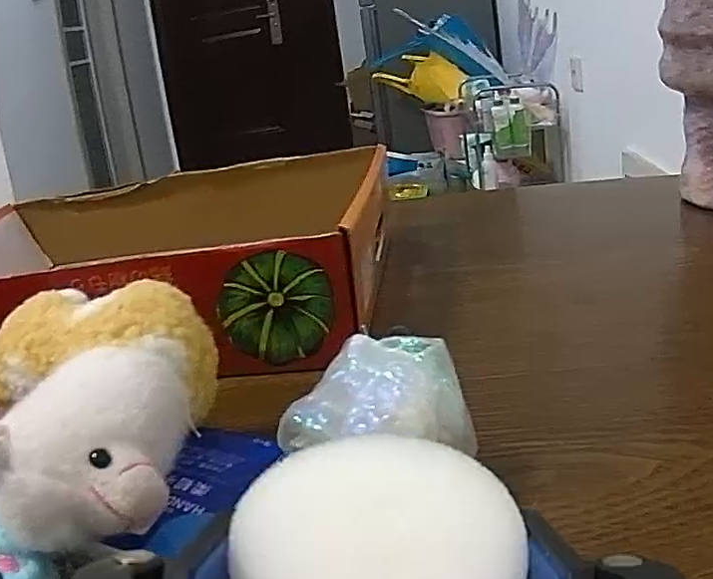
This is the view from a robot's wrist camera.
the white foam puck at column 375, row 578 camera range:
11cm
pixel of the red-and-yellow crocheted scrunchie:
Can't see any red-and-yellow crocheted scrunchie
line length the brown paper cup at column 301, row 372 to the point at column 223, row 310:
Not visible
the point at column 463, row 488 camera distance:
12cm
